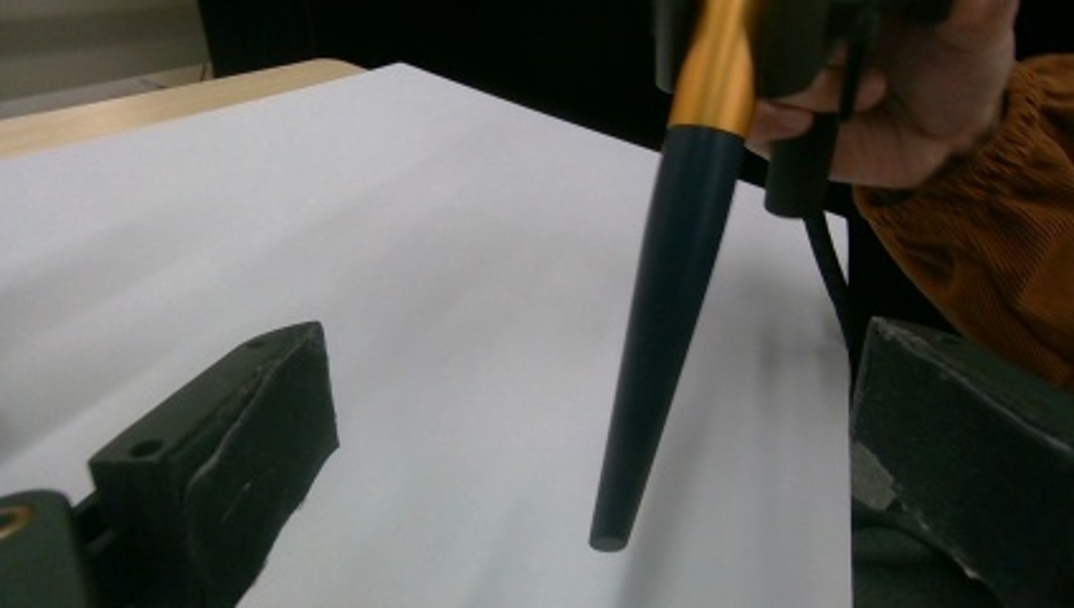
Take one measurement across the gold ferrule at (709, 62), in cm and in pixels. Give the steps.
Actual size ≈ 1.3 cm
Endpoints: (686, 59), (753, 68)
Size in pixels = sqrt((753 - 686)^2 + (68 - 59)^2) = 68 px
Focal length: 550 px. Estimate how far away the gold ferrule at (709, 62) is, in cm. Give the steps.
Distance from the camera = focal length * actual size / size in pixels = 550 * 1.3 / 68 = 10.5 cm
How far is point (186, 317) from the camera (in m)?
0.257
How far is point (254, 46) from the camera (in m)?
1.260
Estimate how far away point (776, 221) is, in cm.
47.7
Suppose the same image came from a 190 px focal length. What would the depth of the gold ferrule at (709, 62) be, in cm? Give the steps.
Distance from the camera = focal length * actual size / size in pixels = 190 * 1.3 / 68 = 3.6 cm
